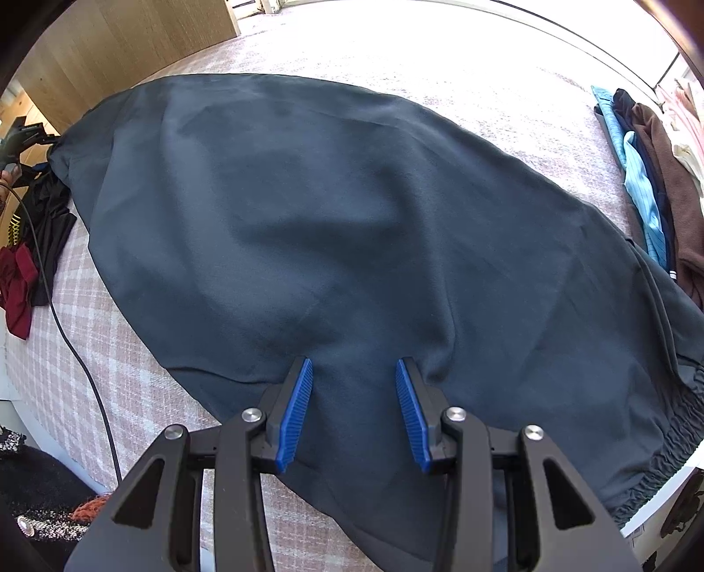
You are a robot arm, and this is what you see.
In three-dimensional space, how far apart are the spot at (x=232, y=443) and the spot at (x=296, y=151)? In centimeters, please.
16.0cm
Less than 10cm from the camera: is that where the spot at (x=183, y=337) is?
No
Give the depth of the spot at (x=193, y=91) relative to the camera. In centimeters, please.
18.5cm
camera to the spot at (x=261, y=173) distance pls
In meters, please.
0.153m
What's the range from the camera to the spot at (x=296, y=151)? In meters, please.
0.153m
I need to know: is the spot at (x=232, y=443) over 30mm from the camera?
Yes
